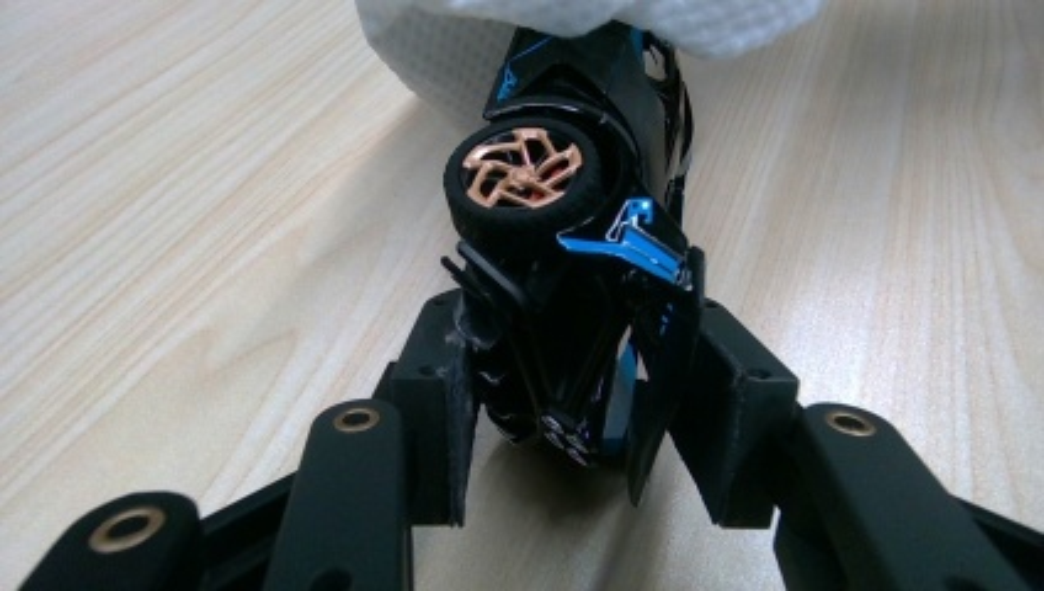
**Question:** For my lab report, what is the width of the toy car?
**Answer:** 3.3 centimetres

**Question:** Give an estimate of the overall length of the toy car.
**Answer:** 7.1 centimetres

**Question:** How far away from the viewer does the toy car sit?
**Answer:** 7.8 centimetres

